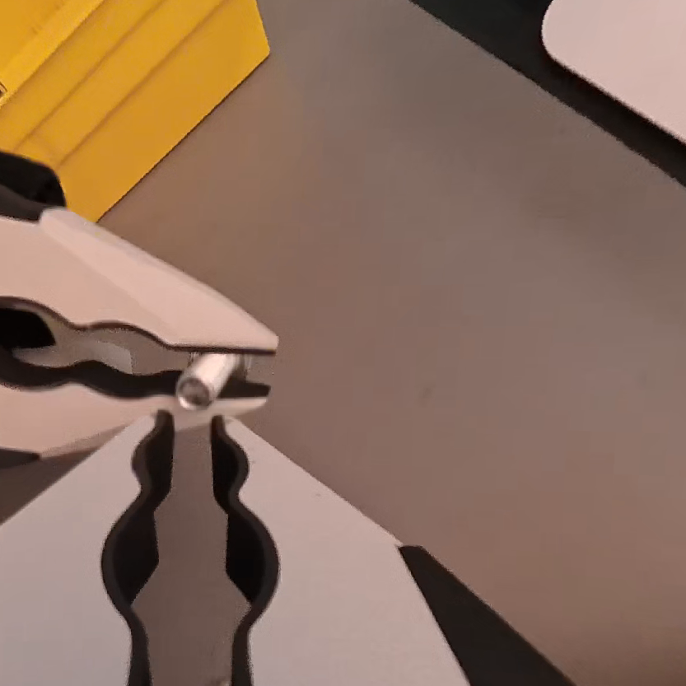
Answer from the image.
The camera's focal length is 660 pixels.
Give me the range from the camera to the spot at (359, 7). 16.7 in.
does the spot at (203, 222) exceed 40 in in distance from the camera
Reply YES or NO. NO.
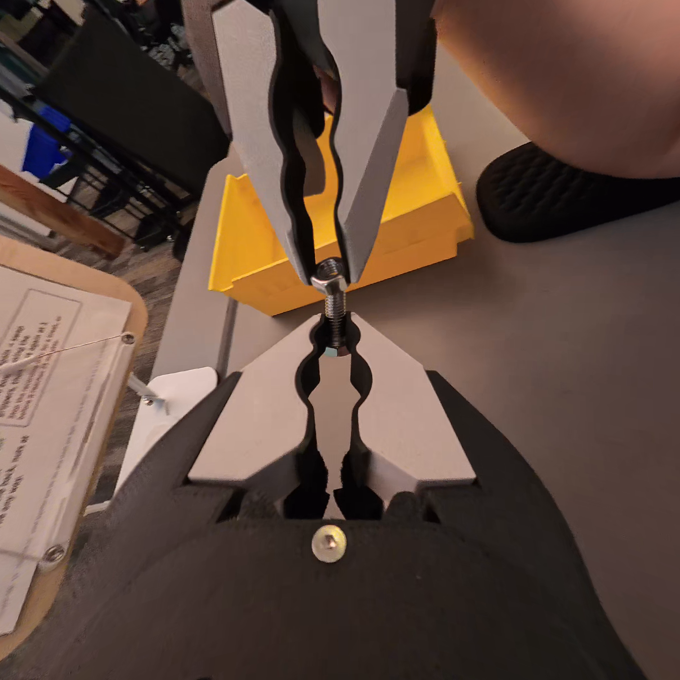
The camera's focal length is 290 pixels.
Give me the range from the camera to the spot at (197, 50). 4.4 in.
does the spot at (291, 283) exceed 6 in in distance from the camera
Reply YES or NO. YES.
